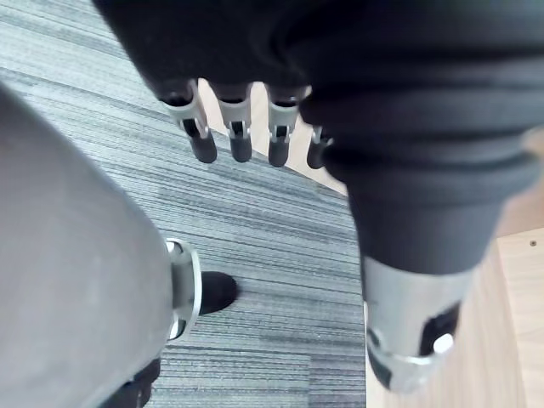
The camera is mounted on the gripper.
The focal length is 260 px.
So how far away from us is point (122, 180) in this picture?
43.5 cm
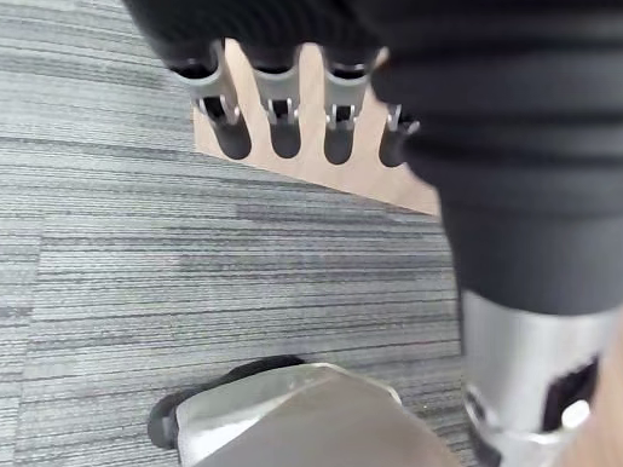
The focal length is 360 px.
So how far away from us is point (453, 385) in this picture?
52.4 cm
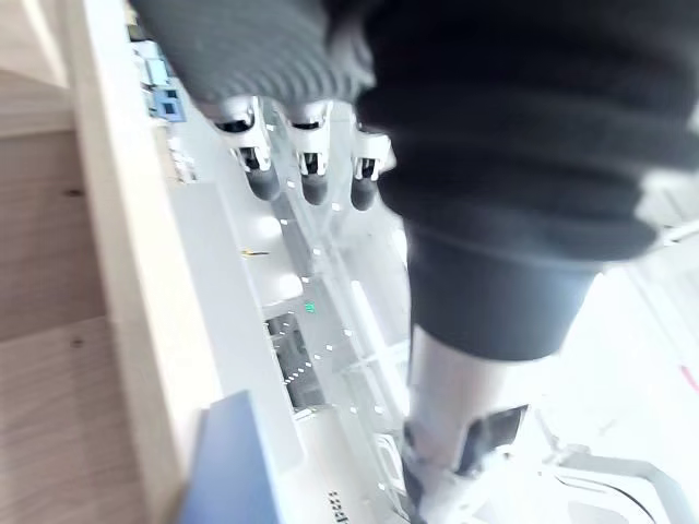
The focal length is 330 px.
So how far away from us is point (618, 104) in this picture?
5.0 cm
